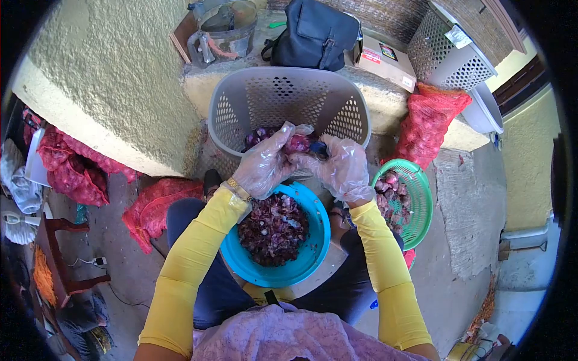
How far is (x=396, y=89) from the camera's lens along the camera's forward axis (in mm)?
600

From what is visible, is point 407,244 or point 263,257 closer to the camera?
point 407,244

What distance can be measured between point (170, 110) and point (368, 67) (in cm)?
73.3

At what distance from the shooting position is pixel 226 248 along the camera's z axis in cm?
60.6

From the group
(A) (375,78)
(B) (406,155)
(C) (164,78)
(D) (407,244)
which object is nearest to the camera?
(C) (164,78)

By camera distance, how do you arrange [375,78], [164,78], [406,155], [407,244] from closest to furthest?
[164,78], [407,244], [375,78], [406,155]

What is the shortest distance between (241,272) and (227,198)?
426 millimetres

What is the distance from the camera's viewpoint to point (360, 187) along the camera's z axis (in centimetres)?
30.6

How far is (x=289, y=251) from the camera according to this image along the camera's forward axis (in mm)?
747

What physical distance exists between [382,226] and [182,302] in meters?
0.366

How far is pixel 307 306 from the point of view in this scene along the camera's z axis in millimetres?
380

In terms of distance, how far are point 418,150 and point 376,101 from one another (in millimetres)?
299

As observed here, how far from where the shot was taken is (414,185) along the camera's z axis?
60.8cm

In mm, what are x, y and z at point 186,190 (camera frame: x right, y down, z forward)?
(-387, 40, 688)

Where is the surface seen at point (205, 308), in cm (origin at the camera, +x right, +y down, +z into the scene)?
(-16.3, 27.2, 30.3)

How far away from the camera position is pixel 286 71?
0.514 meters

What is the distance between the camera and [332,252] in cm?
81.3

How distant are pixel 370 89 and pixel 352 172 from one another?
50.4 centimetres

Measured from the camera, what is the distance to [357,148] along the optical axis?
305mm

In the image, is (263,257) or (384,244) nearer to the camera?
(384,244)

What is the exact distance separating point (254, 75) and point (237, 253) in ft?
2.050

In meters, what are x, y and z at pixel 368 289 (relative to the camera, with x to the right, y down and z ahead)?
(0.191, 0.240, 0.330)
